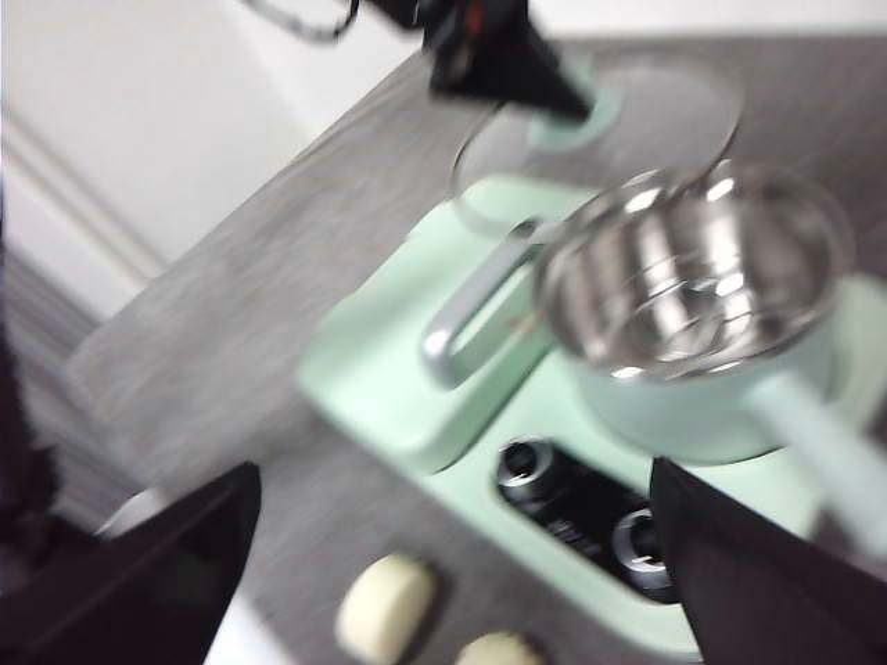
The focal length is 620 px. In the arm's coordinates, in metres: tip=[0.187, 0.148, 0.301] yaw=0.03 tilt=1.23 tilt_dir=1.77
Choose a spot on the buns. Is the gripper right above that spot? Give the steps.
Buns: pixel (388, 603)
Where the gripper would land: below the picture
Gap right in the picture ≈ -0.153 m
Gap up in the picture ≈ 0.096 m
Picture right, in the arm's axes = (cos(yaw), sin(yaw)) = (cos(0.03), sin(0.03)) = (1.000, 0.030)
Picture up, in the arm's axes = (-sin(yaw), cos(yaw)) = (-0.030, 1.000)
Move = gap right * picture right + gap up * picture up = -0.153 * (1.000, 0.030) + 0.096 * (-0.030, 1.000) = (-0.156, 0.091) m
Target = tip + move = (0.187, 0.148) + (-0.156, 0.091) = (0.031, 0.239) m
Distance to move = sqrt((-0.156)^2 + 0.091^2) = 0.181 m
Lined up (within 0.02 m)? 0.181 >= 0.02, so no
